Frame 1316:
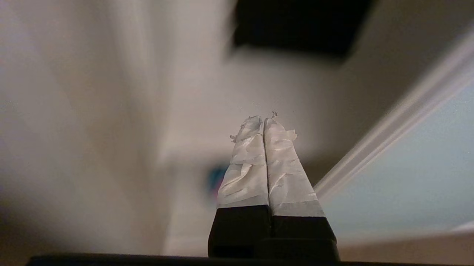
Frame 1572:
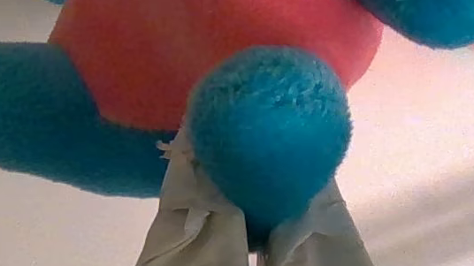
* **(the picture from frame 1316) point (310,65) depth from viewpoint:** 731 mm
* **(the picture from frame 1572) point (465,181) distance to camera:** 301 mm
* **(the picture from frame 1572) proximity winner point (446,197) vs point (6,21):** point (6,21)
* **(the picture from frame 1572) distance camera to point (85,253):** 256 mm
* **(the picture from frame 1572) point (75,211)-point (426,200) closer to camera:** point (75,211)
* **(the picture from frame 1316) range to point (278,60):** 713 mm
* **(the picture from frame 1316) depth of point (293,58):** 726 mm
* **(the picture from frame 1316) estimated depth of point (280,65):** 716 mm
